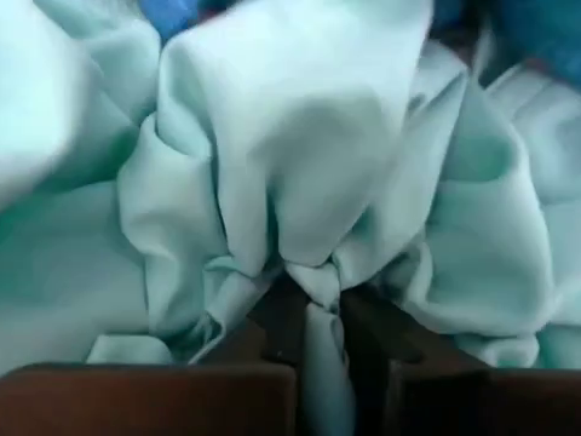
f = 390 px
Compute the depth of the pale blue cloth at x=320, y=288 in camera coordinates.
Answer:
0.090 meters
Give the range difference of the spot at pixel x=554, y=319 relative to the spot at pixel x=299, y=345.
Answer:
0.036 meters
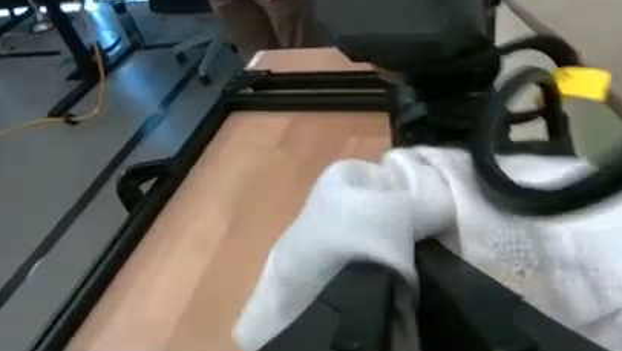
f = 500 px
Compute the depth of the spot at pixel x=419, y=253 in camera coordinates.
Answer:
0.094 meters
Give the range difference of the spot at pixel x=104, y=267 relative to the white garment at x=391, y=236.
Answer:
0.447 meters
